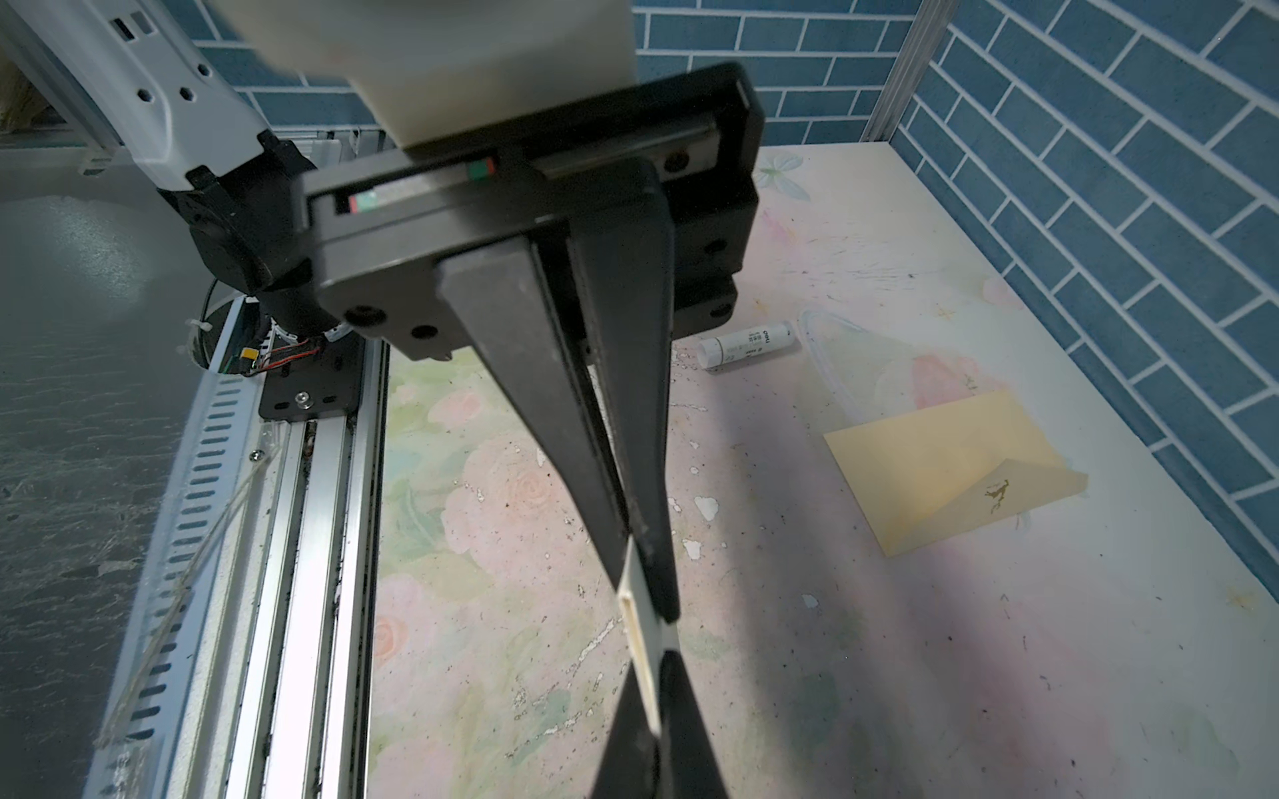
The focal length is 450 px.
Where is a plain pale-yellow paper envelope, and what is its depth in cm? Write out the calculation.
Position in the image: (948, 467)
Opposite edges: (938, 406), (979, 525)
Apparent size = sqrt((979 - 938)**2 + (525 - 406)**2) = 126 px
True size ~ 11.3 cm
Depth = focal length * true size / apparent size = 450 * 11.3 / 126 = 40.4 cm
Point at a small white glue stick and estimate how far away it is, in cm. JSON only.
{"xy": [748, 347], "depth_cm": 43.7}
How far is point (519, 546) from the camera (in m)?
0.340
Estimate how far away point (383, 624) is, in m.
0.306
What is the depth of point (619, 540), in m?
0.091
